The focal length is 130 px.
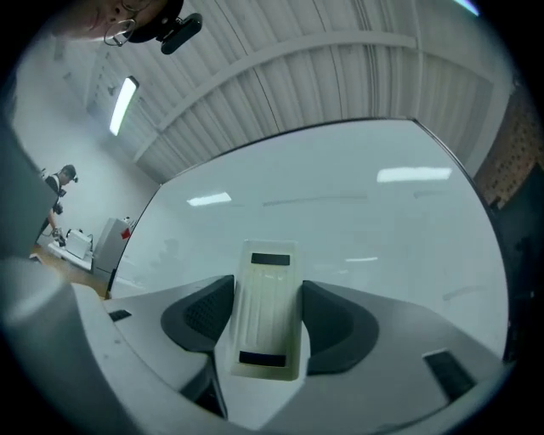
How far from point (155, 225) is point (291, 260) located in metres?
0.495

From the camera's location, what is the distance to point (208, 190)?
309mm

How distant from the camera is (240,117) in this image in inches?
47.79

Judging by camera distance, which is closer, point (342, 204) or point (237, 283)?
point (237, 283)

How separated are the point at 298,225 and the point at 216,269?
138mm

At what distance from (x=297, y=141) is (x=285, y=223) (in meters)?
0.225

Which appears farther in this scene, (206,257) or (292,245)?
(206,257)

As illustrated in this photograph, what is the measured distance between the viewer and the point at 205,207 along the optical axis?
0.273 meters

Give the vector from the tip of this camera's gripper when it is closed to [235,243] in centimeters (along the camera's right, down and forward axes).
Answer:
(-4.9, -1.2, 8.3)

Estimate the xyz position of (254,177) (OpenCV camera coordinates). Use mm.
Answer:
(-38, -81, 262)

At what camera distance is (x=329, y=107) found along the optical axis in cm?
98.8

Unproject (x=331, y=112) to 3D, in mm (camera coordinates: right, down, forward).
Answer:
(594, -1055, 1027)

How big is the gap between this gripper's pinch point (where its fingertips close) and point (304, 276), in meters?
0.052

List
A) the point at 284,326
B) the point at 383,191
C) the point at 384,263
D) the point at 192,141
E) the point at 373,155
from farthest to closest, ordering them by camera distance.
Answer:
1. the point at 192,141
2. the point at 373,155
3. the point at 383,191
4. the point at 384,263
5. the point at 284,326

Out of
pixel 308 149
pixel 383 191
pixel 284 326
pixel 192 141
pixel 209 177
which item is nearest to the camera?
pixel 284 326

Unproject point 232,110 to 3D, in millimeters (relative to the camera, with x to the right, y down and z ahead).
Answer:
(-442, -1176, 1145)

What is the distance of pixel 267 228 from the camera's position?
0.183m

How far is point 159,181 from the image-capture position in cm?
219.5

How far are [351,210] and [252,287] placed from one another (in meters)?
0.147

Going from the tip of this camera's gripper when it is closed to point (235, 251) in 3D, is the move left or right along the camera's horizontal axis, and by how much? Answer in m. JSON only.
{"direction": "left", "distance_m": 0.047}

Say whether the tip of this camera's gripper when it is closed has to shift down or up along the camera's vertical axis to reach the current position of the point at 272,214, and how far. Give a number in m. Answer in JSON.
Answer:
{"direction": "up", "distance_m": 0.056}

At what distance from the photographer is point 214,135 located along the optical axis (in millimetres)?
1438

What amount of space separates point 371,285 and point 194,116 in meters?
2.056

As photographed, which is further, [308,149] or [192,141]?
[192,141]

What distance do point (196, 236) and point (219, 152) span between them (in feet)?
5.964

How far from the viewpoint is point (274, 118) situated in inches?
46.79

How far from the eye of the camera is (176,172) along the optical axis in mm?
2102
